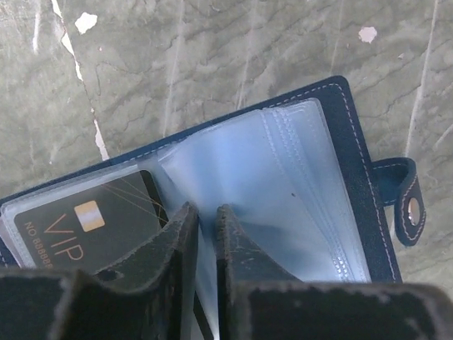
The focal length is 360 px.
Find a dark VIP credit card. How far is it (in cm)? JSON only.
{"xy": [80, 231], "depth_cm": 14.0}
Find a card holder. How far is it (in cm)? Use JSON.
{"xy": [274, 160], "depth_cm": 14.1}
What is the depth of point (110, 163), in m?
0.15
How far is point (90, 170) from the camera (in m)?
0.15
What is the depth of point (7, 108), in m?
0.14
